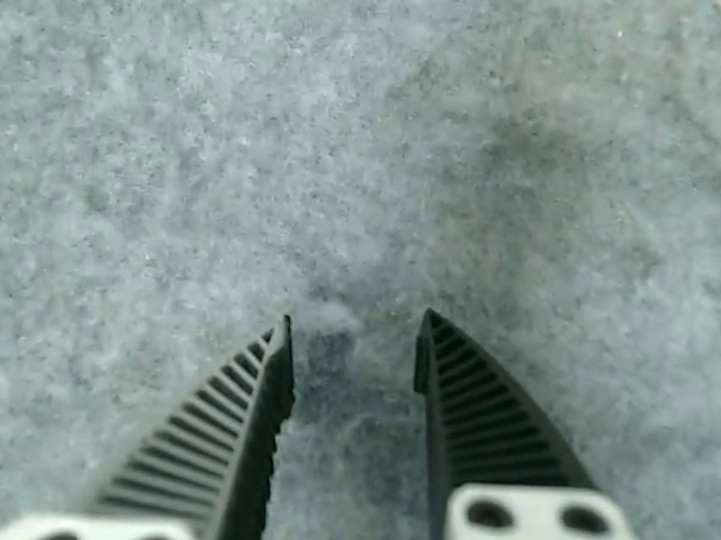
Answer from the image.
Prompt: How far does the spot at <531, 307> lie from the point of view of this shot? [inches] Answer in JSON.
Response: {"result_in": 6.0}

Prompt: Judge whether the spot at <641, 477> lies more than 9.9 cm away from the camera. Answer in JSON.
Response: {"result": true}

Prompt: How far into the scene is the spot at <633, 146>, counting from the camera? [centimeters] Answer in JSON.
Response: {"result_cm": 16.5}

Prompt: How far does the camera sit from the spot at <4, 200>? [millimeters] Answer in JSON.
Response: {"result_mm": 157}

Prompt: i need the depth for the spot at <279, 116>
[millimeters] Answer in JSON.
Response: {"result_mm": 165}

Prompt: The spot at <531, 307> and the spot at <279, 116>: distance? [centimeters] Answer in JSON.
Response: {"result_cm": 9.0}

